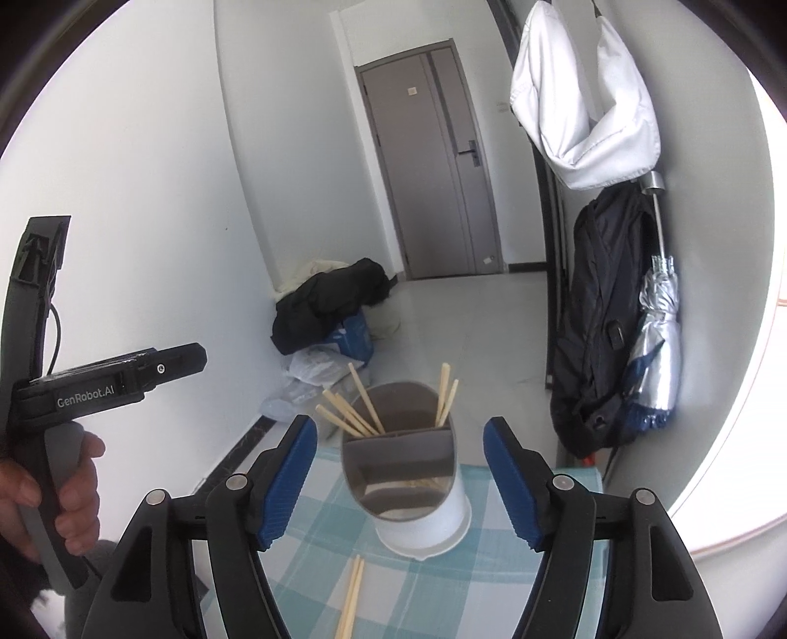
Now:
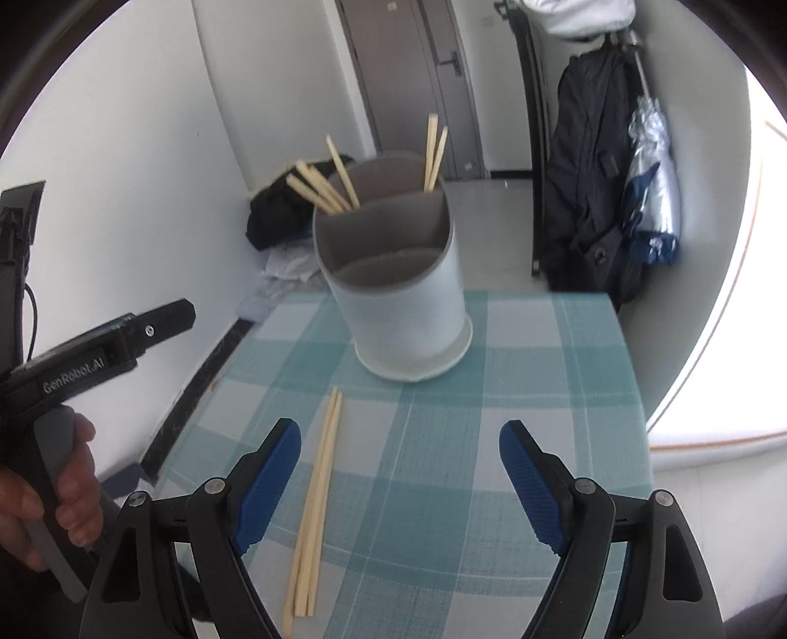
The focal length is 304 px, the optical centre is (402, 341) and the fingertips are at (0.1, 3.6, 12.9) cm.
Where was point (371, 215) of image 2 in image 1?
[389, 444]
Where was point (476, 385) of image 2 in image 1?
[469, 563]
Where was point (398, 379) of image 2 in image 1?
[408, 556]
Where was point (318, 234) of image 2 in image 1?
[346, 454]
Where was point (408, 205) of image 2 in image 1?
[421, 440]
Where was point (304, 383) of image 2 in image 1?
[332, 544]
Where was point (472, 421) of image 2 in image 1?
[462, 591]
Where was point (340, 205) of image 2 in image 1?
[363, 427]
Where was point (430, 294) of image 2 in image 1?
[437, 512]
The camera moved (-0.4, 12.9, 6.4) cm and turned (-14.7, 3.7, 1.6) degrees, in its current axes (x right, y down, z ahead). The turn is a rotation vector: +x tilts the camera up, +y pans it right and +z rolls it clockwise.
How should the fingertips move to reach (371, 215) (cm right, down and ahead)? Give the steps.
Same point in image 1: (389, 444)
Lens distortion: too large to triangulate
Depth ~ 23.0 cm
Right of the camera ~ -2.5 cm
Down from the camera ~ -10.2 cm
From the fingertips = (right, down, depth) - fingertips = (-2.5, -10.2, 23.0) - (0.1, 3.6, 12.9) = (-2.6, -13.8, 10.1) cm
Would closing now pinch that exact spot? no
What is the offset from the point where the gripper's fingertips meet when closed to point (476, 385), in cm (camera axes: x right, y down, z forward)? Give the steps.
Same point in image 1: (469, 563)
Lens distortion: too large to triangulate
Depth ~ 25.4 cm
Right of the camera ~ 6.4 cm
Down from the camera ~ 3.8 cm
From the fingertips = (right, down, depth) - fingertips = (6.4, 3.8, 25.4) - (0.1, 3.6, 12.9) = (6.3, 0.2, 12.5) cm
Would closing now pinch that exact spot? no
